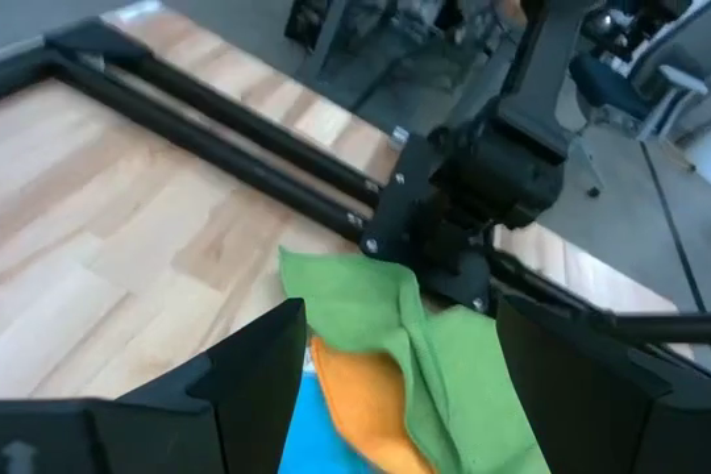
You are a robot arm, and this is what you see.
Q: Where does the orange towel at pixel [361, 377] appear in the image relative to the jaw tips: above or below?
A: below
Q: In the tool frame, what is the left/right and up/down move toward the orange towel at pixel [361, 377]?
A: left 0.010 metres, down 0.129 metres
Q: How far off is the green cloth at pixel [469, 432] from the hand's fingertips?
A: approx 0.199 metres
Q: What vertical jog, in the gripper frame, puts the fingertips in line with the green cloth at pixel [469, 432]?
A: down 0.150 metres
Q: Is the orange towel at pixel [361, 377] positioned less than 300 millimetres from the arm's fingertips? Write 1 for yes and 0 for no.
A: 1
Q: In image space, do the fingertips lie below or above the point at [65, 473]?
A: above
